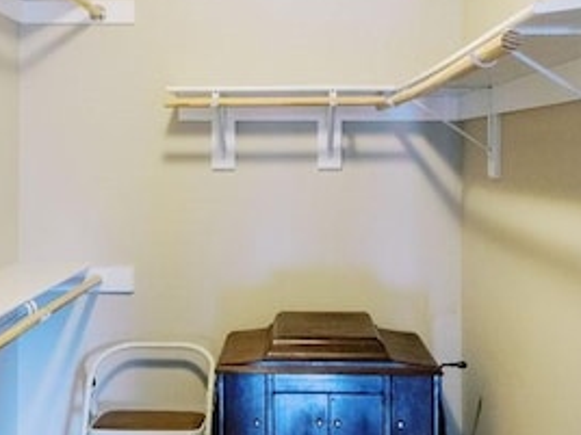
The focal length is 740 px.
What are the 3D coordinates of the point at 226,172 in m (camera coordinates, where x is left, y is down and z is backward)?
(0.22, -0.16, -2.51)

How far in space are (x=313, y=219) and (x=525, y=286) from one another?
844 mm

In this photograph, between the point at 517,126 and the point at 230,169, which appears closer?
the point at 517,126

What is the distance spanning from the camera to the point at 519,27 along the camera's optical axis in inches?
43.9

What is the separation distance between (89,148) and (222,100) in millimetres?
533

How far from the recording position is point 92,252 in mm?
2511

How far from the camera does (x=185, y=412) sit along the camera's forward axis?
2.48 m

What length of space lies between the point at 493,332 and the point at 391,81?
0.91 meters

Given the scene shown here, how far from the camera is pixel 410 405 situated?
2.10 metres

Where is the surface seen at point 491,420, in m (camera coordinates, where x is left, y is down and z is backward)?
(-0.60, 0.61, -2.21)

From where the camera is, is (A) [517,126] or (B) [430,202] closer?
(A) [517,126]

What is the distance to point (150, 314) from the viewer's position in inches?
99.3

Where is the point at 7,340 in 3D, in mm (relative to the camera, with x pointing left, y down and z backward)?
(656, 286, -1686)

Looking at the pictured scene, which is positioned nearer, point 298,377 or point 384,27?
point 298,377

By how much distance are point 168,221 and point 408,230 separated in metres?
0.82

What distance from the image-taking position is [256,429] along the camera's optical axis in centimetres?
212

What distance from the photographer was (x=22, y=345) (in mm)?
2523

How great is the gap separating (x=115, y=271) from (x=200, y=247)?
0.99 feet

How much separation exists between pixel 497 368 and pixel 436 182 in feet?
2.24

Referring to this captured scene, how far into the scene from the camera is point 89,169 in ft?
8.24

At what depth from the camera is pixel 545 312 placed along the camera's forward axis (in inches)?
68.4
